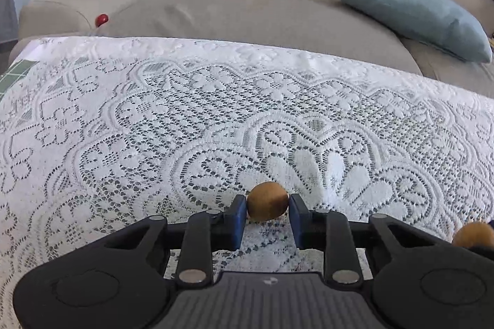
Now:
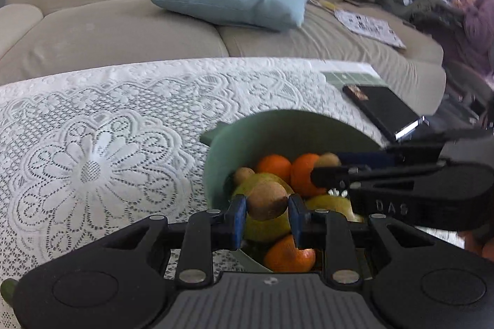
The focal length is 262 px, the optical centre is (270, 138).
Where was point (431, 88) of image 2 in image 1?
out of view
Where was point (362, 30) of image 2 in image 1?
out of view
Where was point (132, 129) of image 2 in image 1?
[373, 157]
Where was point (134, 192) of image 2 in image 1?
hidden
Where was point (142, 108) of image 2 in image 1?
[375, 125]
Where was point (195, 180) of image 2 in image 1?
hidden
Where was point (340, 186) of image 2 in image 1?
out of view
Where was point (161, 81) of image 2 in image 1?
[383, 92]
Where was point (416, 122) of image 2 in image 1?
out of view
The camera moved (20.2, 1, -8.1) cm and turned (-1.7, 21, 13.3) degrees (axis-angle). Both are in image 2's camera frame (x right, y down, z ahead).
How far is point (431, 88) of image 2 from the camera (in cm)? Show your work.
Same point in image 1: out of view, so can't triangulate
Depth ≈ 97.7 cm
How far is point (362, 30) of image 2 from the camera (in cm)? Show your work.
Same point in image 1: out of view, so can't triangulate
Depth ≈ 96.9 cm
